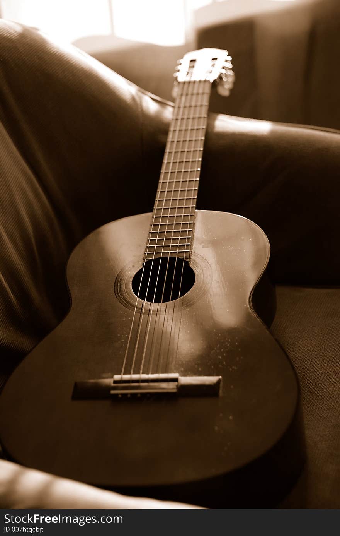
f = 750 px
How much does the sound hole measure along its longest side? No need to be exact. Roughly 4 in.
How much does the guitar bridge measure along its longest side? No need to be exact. Best guess, 7 in.
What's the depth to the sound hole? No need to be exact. Maybe 43 in.
